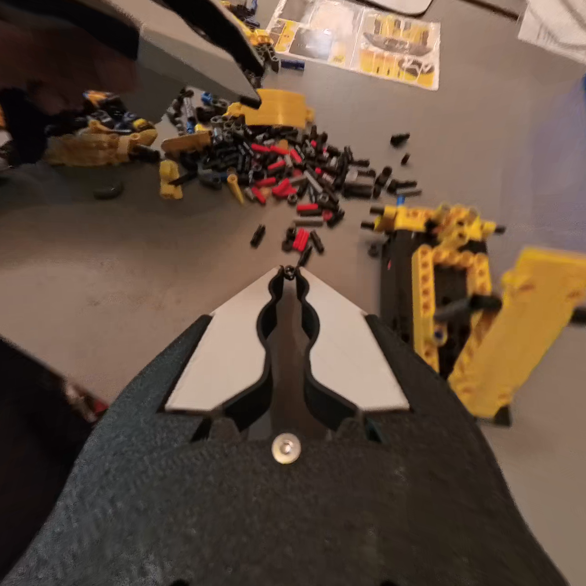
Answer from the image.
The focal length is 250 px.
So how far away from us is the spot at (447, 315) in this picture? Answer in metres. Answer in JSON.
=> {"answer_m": 0.108}
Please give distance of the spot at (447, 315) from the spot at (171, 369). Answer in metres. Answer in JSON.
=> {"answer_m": 0.110}
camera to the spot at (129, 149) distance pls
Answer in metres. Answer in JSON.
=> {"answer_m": 0.188}
